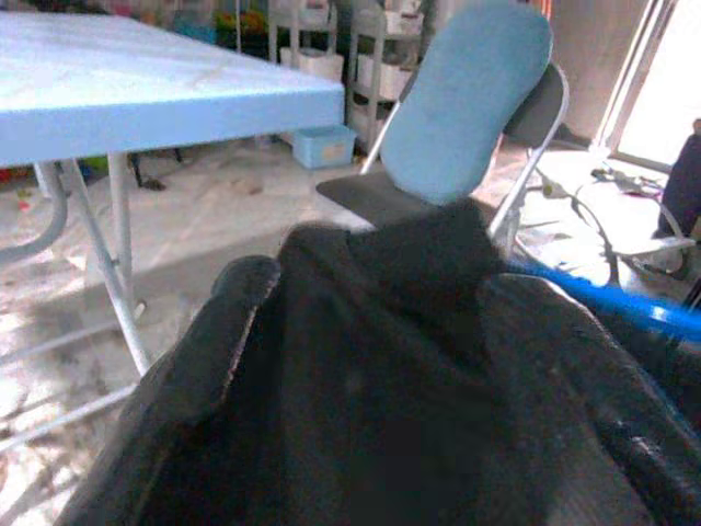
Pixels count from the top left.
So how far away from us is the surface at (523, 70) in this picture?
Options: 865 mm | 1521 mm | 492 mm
865 mm
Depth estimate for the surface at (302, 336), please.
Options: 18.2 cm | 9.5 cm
9.5 cm
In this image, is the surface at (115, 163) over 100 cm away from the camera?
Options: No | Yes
No
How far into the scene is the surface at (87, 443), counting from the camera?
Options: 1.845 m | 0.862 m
0.862 m
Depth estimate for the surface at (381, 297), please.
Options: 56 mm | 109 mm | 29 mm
109 mm
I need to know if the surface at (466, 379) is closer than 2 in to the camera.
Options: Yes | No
No
